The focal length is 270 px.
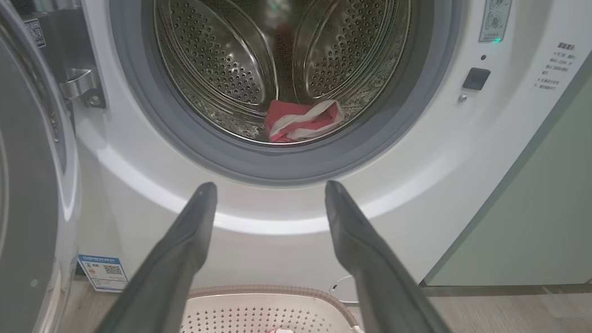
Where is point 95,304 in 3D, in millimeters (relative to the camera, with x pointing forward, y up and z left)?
(504, -276, 399)

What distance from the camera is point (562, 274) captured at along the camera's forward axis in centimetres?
59.6

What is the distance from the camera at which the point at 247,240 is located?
1.371 ft

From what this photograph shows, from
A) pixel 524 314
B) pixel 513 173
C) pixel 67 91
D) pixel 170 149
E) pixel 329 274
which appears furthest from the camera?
pixel 524 314

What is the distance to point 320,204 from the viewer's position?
41.2 cm

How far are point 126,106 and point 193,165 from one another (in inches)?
4.06

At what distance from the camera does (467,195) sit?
0.395 m

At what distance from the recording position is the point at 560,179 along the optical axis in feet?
1.355

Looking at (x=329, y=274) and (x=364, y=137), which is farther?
(x=329, y=274)

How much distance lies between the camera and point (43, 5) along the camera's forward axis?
20.8 centimetres

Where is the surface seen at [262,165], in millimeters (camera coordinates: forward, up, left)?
(375, 2, 46)

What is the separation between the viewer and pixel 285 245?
432 millimetres

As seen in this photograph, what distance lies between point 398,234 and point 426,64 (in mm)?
253

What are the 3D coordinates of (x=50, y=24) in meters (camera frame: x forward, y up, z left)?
(0.212, 0.119, 0.205)

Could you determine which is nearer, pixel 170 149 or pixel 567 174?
pixel 170 149

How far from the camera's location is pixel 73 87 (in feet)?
0.824

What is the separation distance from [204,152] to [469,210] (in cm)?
38.7

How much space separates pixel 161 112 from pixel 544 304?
95.7 centimetres

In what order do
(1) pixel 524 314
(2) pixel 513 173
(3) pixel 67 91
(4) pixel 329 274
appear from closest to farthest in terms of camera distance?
(3) pixel 67 91 < (2) pixel 513 173 < (4) pixel 329 274 < (1) pixel 524 314

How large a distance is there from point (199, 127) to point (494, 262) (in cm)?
58.6

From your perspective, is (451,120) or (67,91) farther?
(451,120)

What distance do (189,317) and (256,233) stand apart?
179 mm

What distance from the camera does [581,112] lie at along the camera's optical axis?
34.5 centimetres
